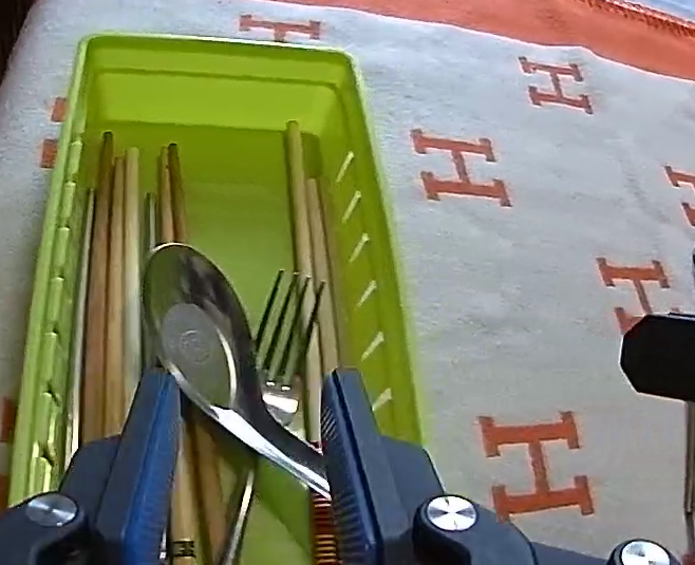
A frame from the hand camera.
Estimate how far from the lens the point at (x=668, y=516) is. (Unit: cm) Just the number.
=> 24.5
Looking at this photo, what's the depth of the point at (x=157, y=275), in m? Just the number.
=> 0.215
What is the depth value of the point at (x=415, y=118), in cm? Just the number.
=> 32.8
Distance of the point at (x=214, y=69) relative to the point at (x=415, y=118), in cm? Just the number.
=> 11.2
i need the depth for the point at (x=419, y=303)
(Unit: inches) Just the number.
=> 10.5
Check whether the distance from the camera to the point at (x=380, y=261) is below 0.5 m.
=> Yes
